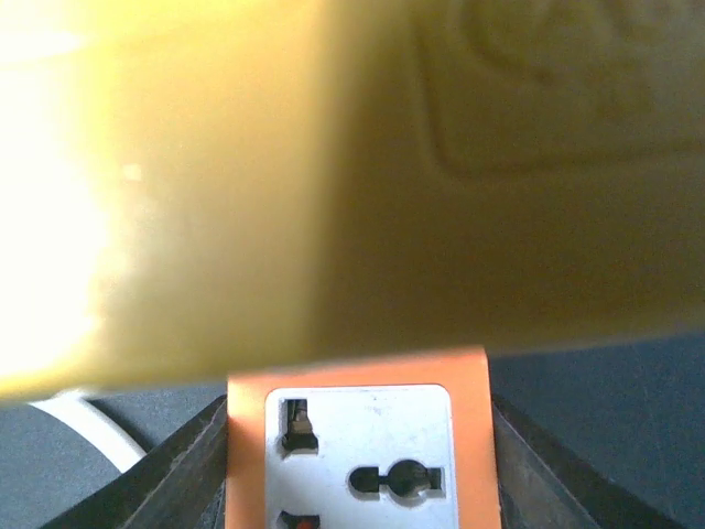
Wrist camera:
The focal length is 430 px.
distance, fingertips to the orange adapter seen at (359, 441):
0.016 metres
